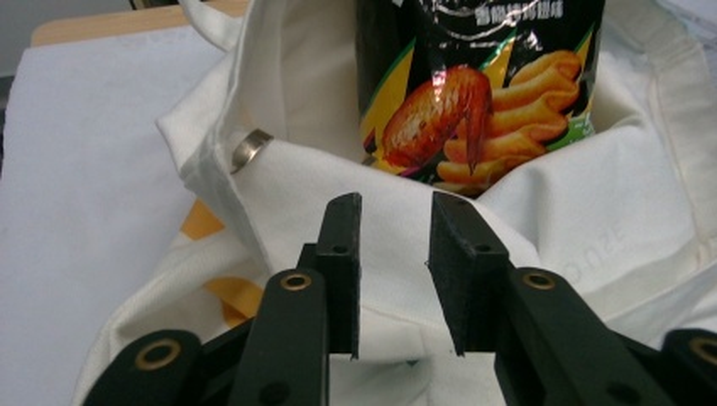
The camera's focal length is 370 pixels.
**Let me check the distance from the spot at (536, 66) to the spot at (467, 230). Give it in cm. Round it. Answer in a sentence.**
distance from the spot at (536, 66) to the spot at (467, 230) is roughly 11 cm

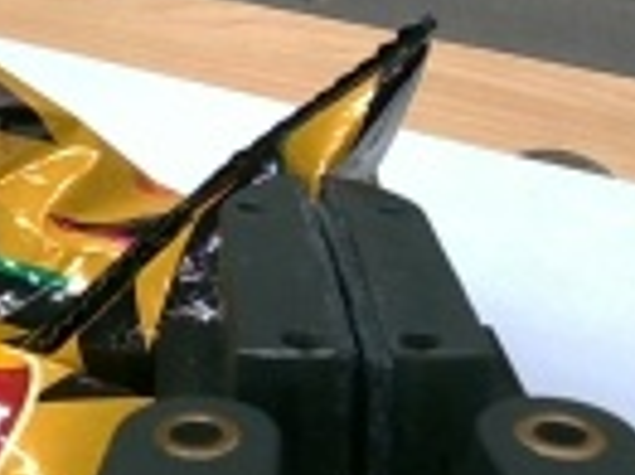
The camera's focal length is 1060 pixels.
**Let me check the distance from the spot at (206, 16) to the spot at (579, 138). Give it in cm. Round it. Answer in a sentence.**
distance from the spot at (206, 16) to the spot at (579, 138) is roughly 19 cm

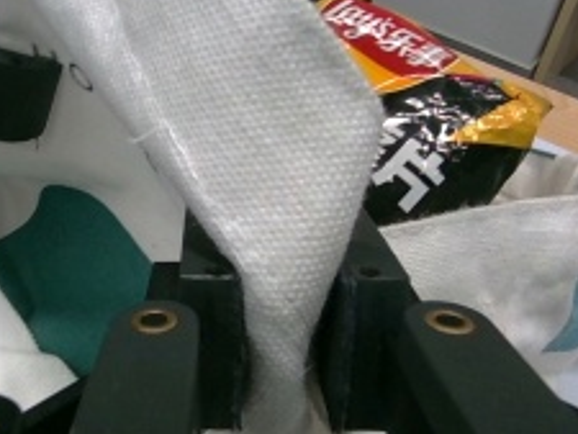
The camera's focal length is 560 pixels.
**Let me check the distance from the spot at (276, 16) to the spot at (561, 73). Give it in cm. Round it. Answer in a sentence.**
distance from the spot at (276, 16) to the spot at (561, 73) is roughly 167 cm

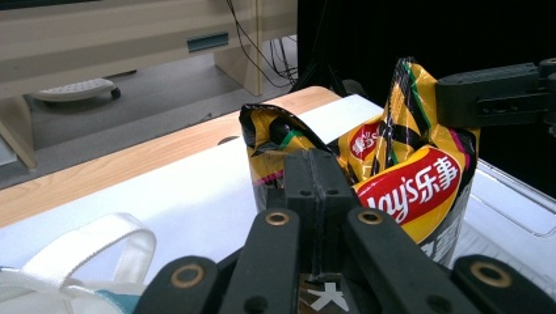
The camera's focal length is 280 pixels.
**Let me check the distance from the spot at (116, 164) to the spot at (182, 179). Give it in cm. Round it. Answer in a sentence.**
distance from the spot at (116, 164) to the spot at (182, 179) is roughly 12 cm

